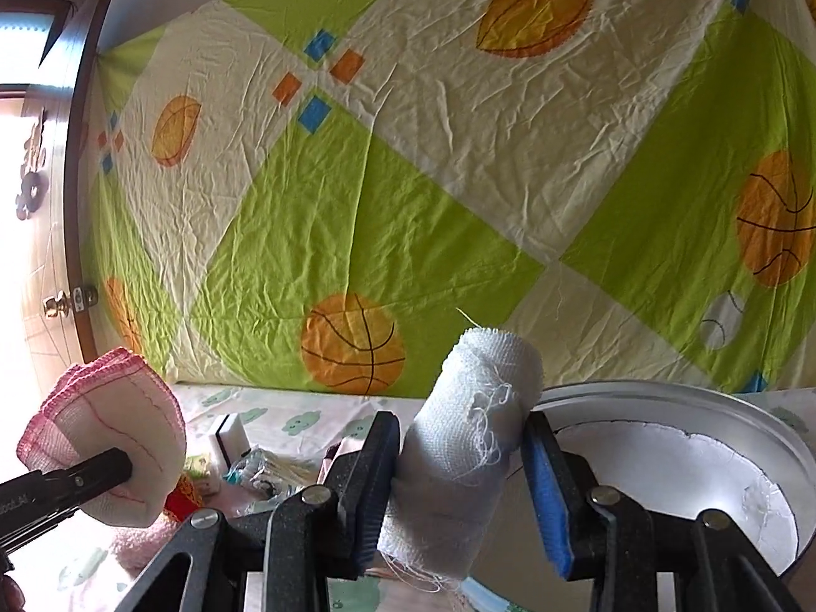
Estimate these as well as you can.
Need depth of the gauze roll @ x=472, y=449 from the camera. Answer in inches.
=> Approximately 4.1in
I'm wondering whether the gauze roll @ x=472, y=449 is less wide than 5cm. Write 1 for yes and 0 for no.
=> 1
